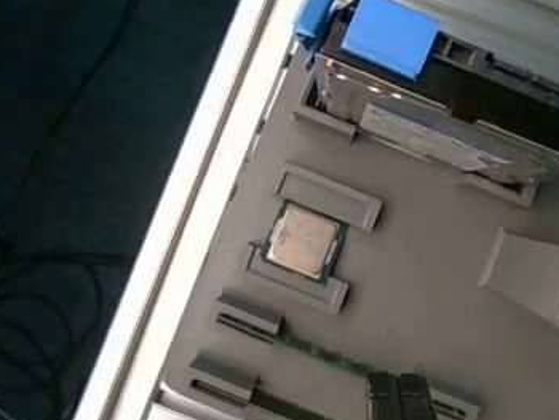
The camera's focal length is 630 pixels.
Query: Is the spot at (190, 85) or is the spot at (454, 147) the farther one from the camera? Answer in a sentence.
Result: The spot at (190, 85) is deeper.
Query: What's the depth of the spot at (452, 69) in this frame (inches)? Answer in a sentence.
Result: The spot at (452, 69) sits about 7.6 inches away.
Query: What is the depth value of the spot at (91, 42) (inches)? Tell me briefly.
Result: Depth: 47.7 inches.
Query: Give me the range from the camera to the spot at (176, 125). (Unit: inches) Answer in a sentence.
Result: It's roughly 47.4 inches from the lens.
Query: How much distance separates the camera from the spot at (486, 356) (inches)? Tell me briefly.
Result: Around 13.4 inches.
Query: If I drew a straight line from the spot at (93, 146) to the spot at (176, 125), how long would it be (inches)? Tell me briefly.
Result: Estimated: 6.3 inches.
